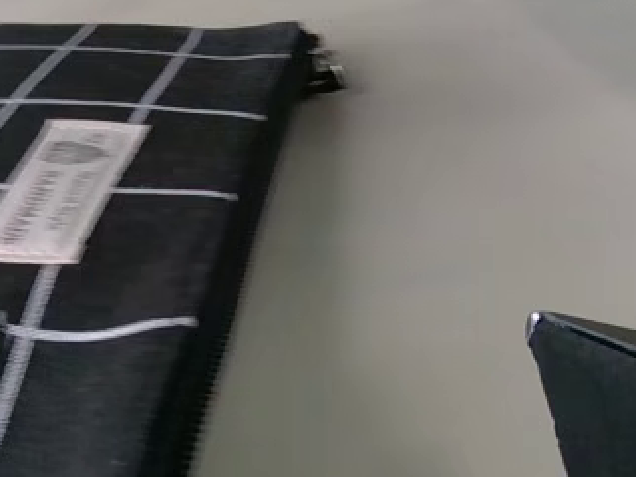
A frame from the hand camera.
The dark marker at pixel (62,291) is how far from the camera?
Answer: This image doesn't seem to have a dark marker in it.
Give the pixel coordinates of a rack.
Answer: I'd need a view that shows the rack, and this one doesn't.
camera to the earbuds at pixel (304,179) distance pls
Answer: I can't spot any earbuds.
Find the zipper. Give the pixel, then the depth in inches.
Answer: (183,424), 5.2 in
